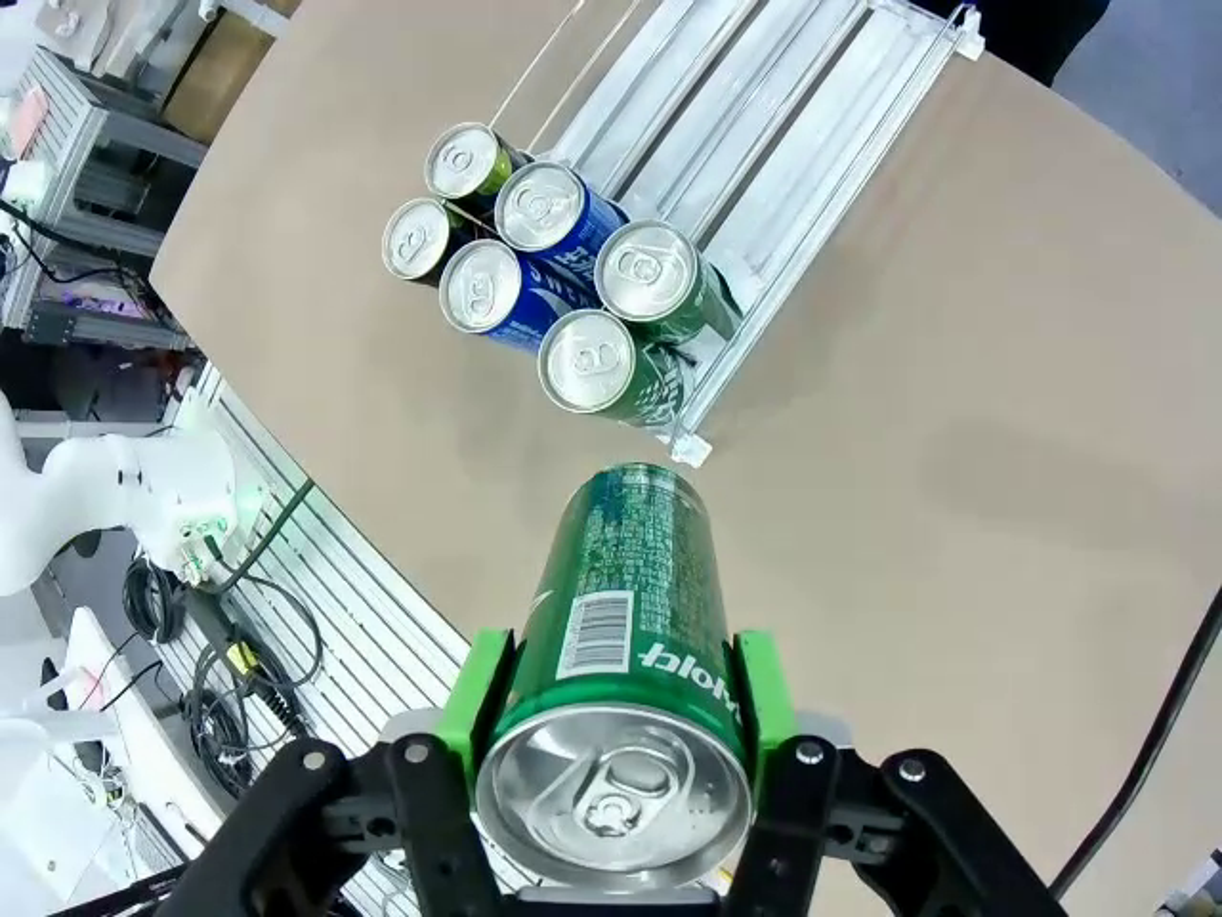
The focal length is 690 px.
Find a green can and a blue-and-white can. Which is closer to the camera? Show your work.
Green can: at (613, 788), depth ≈ 10.7 cm
Blue-and-white can: at (503, 297), depth ≈ 35.4 cm
Compare the depths: 10.7 < 35.4
Answer: green can
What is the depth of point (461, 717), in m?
0.116
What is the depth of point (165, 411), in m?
1.914
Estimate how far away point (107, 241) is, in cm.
134.6
